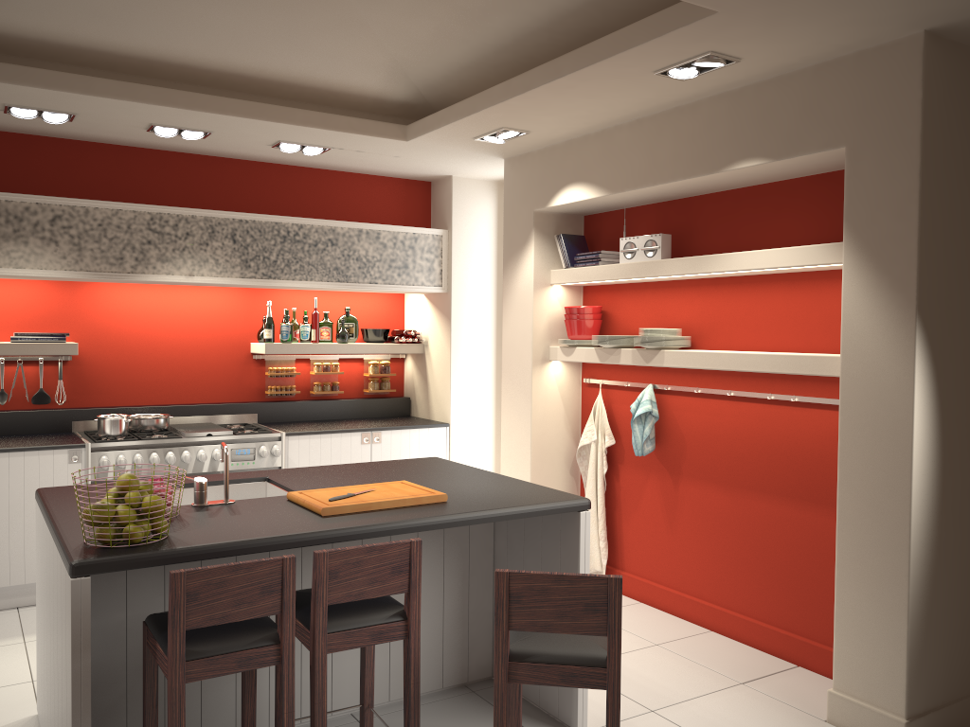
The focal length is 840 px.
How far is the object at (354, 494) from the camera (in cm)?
349.1
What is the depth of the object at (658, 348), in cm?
508.5
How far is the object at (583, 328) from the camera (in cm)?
576.1
